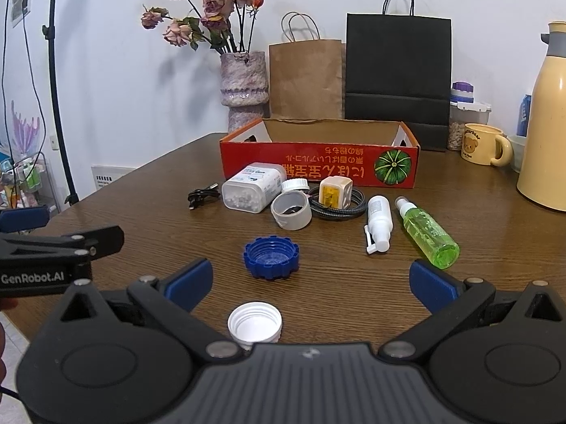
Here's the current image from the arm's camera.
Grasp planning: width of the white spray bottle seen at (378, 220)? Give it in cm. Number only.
3.3
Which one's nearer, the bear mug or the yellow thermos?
yellow thermos
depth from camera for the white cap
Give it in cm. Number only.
21.3
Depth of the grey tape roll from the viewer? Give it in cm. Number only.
39.0
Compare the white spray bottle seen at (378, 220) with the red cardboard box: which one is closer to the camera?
white spray bottle
